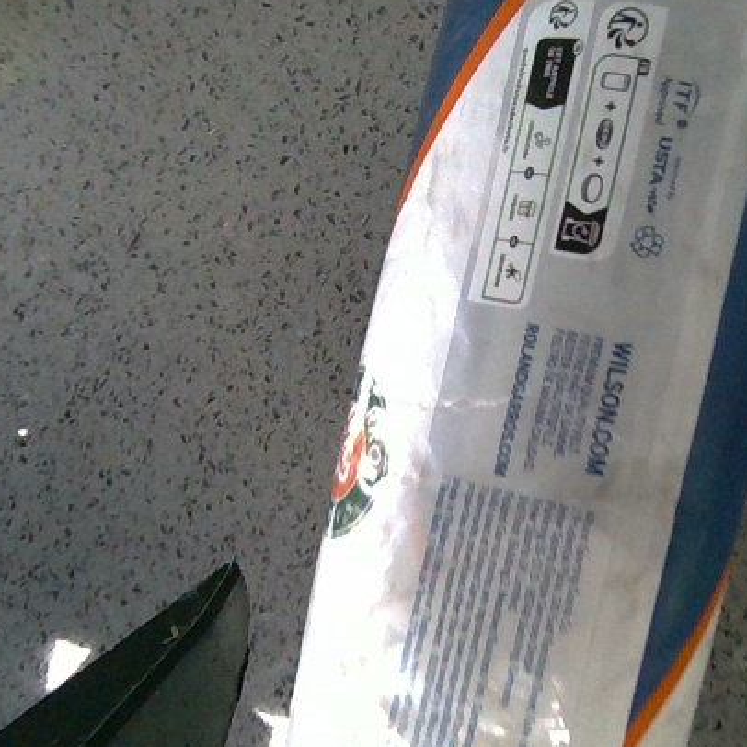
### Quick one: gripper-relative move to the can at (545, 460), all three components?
0.1 centimeters to the right, 1.4 centimeters up, 1.1 centimeters forward

